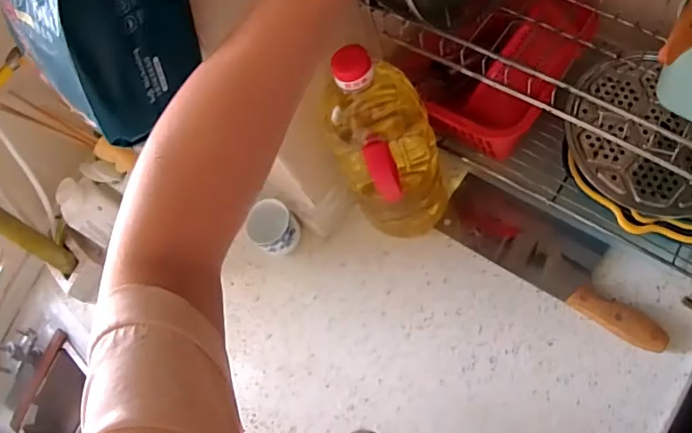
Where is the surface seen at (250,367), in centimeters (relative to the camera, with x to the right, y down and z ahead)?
(-12.9, 19.1, 67.8)

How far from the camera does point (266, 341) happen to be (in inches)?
26.86

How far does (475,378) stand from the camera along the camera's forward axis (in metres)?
0.588

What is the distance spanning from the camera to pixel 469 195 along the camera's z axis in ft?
2.252

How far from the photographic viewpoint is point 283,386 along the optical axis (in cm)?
65.4

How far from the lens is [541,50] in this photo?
530 millimetres

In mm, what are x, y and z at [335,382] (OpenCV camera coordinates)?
(-20, 196, 634)

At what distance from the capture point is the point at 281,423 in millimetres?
633

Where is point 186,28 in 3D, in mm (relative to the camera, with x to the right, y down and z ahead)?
(-118, -126, 356)

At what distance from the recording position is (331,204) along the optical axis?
682mm

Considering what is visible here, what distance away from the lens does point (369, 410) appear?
0.607m

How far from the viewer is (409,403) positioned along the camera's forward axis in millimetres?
598
